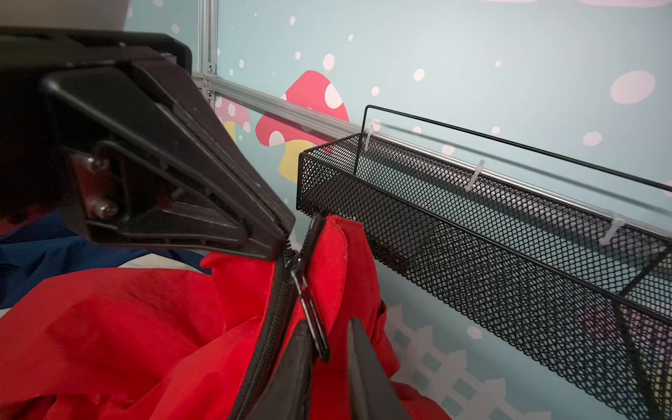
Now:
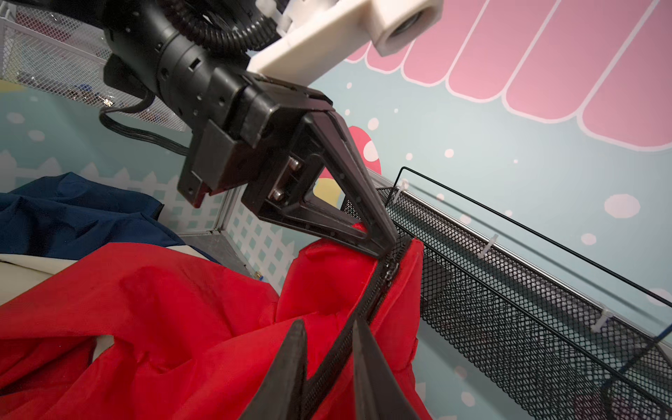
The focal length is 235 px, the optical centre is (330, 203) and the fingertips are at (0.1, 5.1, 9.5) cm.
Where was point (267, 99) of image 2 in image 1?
out of view
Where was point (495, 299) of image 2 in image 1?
[480, 244]
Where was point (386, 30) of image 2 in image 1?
out of view
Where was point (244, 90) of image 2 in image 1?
out of view
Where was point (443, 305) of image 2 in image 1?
[425, 260]
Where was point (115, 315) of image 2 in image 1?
[49, 371]
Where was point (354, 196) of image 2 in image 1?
[201, 188]
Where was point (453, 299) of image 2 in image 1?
[435, 251]
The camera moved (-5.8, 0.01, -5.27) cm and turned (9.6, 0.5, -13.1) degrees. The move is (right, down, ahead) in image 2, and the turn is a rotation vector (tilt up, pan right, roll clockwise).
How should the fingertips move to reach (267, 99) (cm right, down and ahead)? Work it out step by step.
Same point in image 1: out of view, so can't triangulate
Depth by eye ≈ 9.7 cm
Right of the camera ≈ -2.6 cm
Down from the camera ≈ -4.0 cm
Offset = (right, down, depth) - fingertips = (-2.6, -4.0, 9.7) - (0.1, 5.1, 9.5) = (-2.7, -9.1, 0.2) cm
Between the fingers? no
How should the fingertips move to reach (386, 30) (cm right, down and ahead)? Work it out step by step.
Same point in image 1: out of view, so can't triangulate
Depth by eye ≈ 10.3 cm
Right of the camera ≈ 2.4 cm
Down from the camera ≈ -7.1 cm
Offset = (right, down, depth) - fingertips = (2.4, -7.1, 10.3) - (0.1, 5.1, 9.5) = (2.3, -12.2, 0.8) cm
Between the fingers? no
